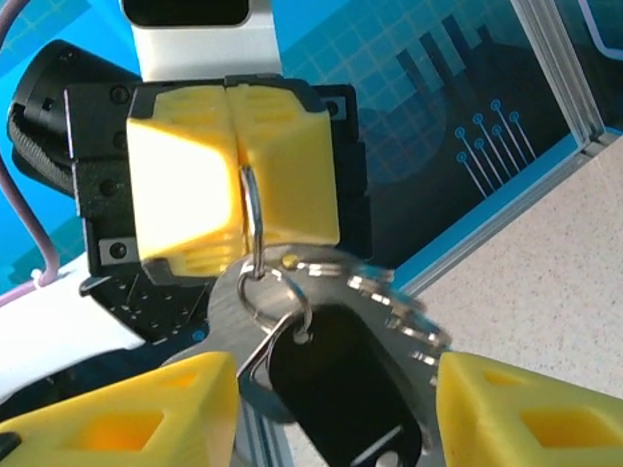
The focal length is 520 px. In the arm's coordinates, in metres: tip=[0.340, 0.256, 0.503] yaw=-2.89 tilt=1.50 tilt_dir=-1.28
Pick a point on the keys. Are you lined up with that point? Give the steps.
Keys: pixel (348, 406)
Spot straight below the gripper: (409, 456)
Error right in the image ~ -0.007 m
Error up in the image ~ 0.007 m
Image right, in the arm's axes = (cos(yaw), sin(yaw)) = (cos(-2.89), sin(-2.89)) = (-0.969, -0.249)
Image up, in the arm's axes = (-sin(yaw), cos(yaw)) = (0.249, -0.969)
Move = error right * image right + error up * image up = -0.007 * (-0.969, -0.249) + 0.007 * (0.249, -0.969) = (0.009, -0.005) m
Goal = tip + move = (0.340, 0.256) + (0.009, -0.005) = (0.349, 0.251) m
Length of the move = sqrt(0.009**2 + (-0.005)**2) = 0.010 m
Lined up (within 0.02 m)? 0.010 < 0.02, so yes
